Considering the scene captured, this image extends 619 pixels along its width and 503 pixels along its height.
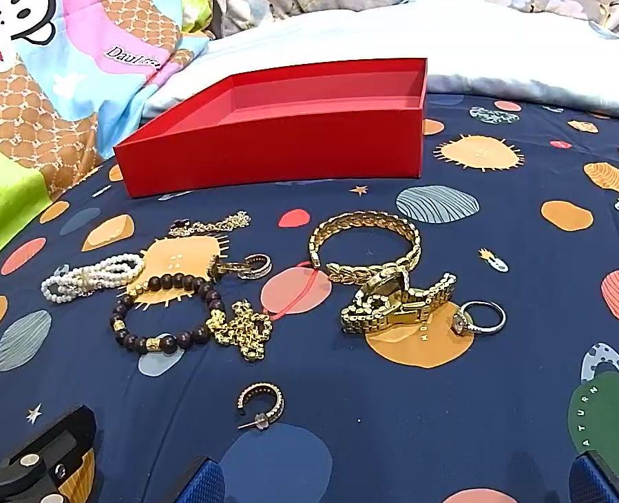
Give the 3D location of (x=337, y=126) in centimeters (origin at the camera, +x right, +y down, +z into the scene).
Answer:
(1.5, -8.2, 27.3)

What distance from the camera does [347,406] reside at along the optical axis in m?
0.146

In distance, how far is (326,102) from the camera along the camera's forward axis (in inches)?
18.89

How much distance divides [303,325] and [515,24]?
108.4 cm

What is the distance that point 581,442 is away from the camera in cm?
11.2

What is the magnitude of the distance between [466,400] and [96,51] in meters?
0.753

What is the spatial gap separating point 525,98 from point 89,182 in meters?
0.498

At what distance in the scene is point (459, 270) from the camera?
0.197 metres

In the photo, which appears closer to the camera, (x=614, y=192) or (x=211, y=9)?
(x=614, y=192)

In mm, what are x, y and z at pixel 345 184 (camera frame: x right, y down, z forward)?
(23, -46, 286)

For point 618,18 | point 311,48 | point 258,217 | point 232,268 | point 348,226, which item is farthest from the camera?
point 618,18

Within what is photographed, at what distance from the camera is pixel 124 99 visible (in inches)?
21.07

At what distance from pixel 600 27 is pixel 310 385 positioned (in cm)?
130.2

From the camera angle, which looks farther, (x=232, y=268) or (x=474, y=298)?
(x=232, y=268)

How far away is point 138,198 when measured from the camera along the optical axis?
343 mm

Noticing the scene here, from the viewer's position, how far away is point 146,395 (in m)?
0.167

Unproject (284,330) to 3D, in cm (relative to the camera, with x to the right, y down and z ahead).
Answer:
(-1.1, 3.4, 18.4)

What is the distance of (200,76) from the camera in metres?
0.590

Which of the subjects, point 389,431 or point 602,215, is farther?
point 602,215

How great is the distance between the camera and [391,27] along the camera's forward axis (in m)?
0.910

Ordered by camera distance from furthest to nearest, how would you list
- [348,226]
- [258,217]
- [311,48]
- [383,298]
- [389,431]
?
[311,48], [258,217], [348,226], [383,298], [389,431]

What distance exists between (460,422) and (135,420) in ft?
0.423

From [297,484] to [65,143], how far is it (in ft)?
1.680
